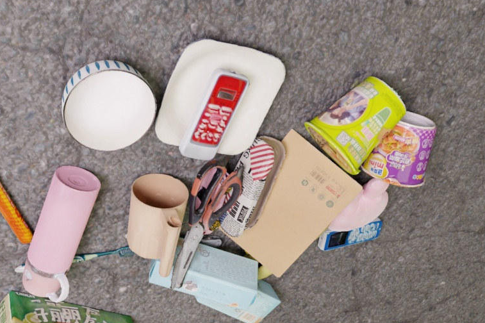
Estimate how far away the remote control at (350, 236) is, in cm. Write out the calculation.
Opposite edges: (317, 242), (382, 227)
True span parallel to the image plane: about 12.5 cm
Span in pixels = sqrt((382 - 317)^2 + (242 - 227)^2) = 67 px
Focal length: about 590 px
Distance = focal length * true span / span in pixels = 590 * 12.5 / 67 = 110.1 cm
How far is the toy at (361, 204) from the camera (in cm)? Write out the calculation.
Opposite edges: (383, 181), (338, 231)
True span parallel to the image plane: about 11.7 cm
Span in pixels = sqrt((383 - 338)^2 + (231 - 181)^2) = 67 px
Distance = focal length * true span / span in pixels = 590 * 11.7 / 67 = 103.0 cm
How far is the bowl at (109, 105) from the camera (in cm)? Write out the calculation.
Opposite edges: (61, 105), (156, 106)
True span parallel to the image plane: about 12.1 cm
Span in pixels = sqrt((156 - 61)^2 + (106 - 105)^2) = 95 px
Distance = focal length * true span / span in pixels = 590 * 12.1 / 95 = 75.1 cm
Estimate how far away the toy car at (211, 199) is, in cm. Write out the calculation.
Opposite edges: (217, 164), (206, 234)
True span parallel to the image plane: about 11.0 cm
Span in pixels = sqrt((217 - 206)^2 + (234 - 164)^2) = 71 px
Distance = focal length * true span / span in pixels = 590 * 11.0 / 71 = 91.4 cm
